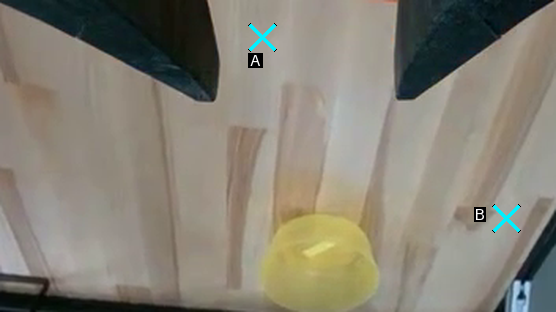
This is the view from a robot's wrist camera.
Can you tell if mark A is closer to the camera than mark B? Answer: yep
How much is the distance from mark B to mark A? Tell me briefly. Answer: My estimate is 295 mm.
